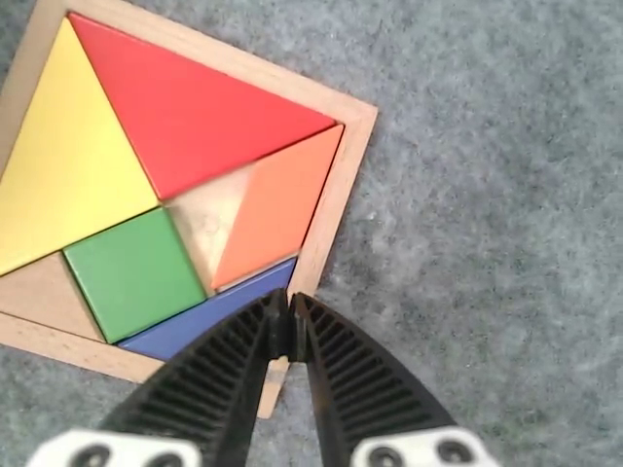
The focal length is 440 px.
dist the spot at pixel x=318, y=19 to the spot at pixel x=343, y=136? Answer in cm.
4.7 cm
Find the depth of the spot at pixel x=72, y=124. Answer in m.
0.146 m
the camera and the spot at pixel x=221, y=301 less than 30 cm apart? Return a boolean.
true
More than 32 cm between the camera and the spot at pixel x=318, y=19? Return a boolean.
false
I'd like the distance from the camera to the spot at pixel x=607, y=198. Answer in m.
0.188 m
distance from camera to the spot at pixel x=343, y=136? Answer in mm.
161 mm
